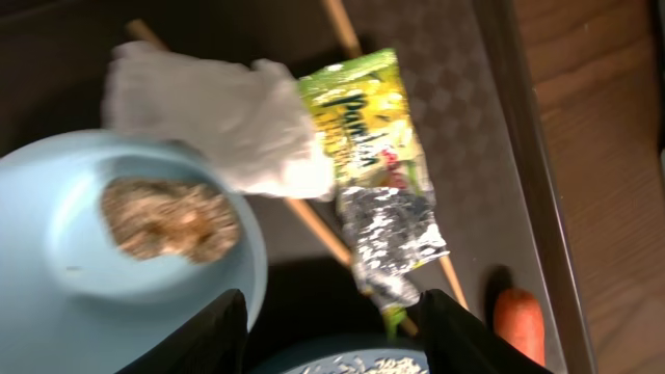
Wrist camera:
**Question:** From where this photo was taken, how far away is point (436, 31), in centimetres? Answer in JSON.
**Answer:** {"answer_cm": 20.2}

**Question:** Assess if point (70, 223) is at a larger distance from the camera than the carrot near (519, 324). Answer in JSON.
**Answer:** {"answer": false}

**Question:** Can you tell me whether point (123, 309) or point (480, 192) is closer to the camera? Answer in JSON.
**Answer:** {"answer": "point (123, 309)"}

